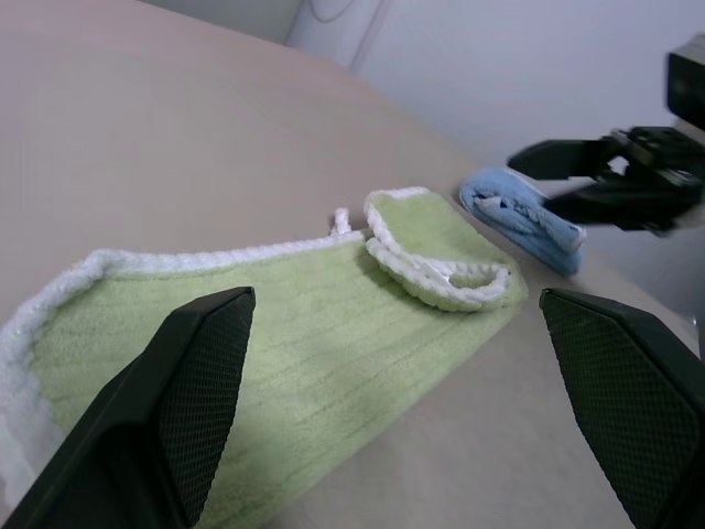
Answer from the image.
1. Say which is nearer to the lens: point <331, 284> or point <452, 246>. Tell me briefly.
Point <331, 284>, I think.
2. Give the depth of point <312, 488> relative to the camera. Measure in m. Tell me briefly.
Maybe 0.157 metres.
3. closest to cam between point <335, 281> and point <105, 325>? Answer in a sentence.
Point <105, 325> is nearer.
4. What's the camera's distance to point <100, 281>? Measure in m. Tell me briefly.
Around 0.165 metres.
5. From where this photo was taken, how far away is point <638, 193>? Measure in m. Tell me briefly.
Around 0.259 metres.
